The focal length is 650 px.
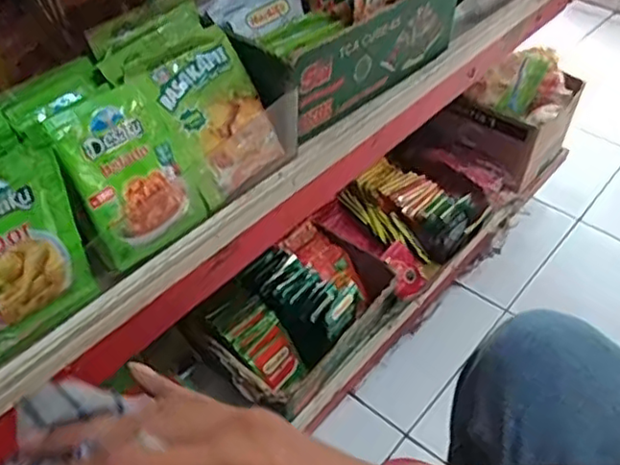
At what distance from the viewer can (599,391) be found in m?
0.394

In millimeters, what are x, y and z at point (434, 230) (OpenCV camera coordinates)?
(196, -4, 1020)

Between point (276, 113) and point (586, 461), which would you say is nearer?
point (586, 461)

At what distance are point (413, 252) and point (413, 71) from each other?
0.401 m

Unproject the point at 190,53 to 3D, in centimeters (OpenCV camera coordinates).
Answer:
(-9.5, -14.3, 51.4)

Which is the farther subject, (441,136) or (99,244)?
(441,136)

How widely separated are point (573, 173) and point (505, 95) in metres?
0.472

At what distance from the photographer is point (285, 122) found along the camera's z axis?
0.545m

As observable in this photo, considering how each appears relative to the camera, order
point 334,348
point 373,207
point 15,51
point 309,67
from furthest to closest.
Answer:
point 373,207 → point 334,348 → point 15,51 → point 309,67

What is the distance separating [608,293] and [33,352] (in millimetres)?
1040

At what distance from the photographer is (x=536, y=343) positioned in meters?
0.418

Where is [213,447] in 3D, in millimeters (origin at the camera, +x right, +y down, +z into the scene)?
(-43, 96, 288)

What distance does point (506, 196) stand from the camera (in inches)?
44.06

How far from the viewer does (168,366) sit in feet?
2.840

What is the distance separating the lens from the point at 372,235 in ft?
3.295

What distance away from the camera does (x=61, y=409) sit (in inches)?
12.21

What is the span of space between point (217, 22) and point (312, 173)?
5.93 inches

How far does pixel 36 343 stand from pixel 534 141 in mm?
894

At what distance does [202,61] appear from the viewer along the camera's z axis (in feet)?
1.698

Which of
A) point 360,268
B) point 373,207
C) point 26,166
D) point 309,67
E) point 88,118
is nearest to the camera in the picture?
point 26,166

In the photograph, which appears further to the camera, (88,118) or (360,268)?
(360,268)

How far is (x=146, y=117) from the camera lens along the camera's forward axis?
46.3 centimetres

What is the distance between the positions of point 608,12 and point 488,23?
1.325 metres
